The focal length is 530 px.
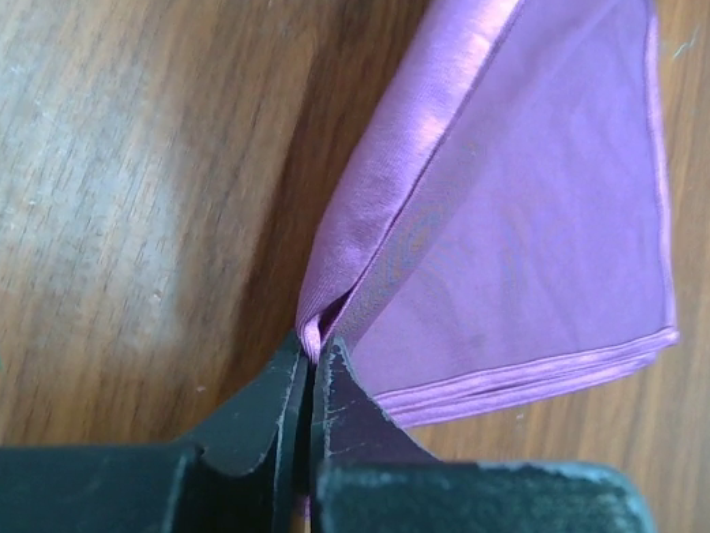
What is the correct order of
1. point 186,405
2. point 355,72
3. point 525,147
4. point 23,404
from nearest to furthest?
point 23,404 < point 186,405 < point 355,72 < point 525,147

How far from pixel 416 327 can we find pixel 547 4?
0.153 meters

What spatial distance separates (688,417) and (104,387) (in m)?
0.301

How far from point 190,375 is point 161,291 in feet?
0.080

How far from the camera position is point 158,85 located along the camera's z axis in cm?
14.2

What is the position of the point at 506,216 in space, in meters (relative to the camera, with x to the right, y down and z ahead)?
(0.060, -0.020, 0.211)

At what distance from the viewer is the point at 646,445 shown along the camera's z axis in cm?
27.0

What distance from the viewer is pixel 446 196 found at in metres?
0.191

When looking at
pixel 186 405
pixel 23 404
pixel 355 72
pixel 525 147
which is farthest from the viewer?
pixel 525 147

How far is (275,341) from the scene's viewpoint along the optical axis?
15.9 centimetres

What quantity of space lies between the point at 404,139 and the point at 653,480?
23.1 centimetres

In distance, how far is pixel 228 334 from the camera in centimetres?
15.1

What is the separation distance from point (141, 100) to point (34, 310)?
6.0 cm

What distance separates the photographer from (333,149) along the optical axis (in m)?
0.173

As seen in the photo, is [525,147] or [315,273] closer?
[315,273]

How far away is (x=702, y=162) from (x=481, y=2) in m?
0.228

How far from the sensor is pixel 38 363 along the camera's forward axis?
124 mm

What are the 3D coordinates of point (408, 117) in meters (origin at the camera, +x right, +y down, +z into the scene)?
(0.016, -0.045, 0.159)

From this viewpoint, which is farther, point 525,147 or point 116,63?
point 525,147

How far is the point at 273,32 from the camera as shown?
0.162 m

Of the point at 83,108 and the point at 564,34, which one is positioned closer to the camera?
the point at 83,108

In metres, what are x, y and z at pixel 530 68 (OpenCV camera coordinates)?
(0.073, -0.082, 0.220)

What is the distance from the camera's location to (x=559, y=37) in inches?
9.14
